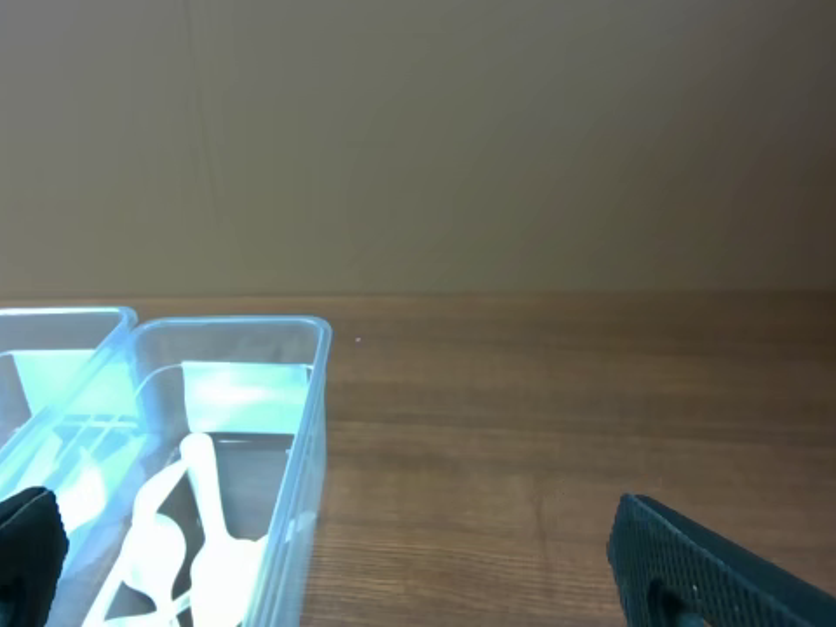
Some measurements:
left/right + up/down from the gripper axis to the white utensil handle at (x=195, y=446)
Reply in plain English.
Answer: It's 0.098 metres left and 0.175 metres down in the gripper's frame.
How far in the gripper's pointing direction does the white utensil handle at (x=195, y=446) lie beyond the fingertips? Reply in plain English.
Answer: 0.242 metres forward.
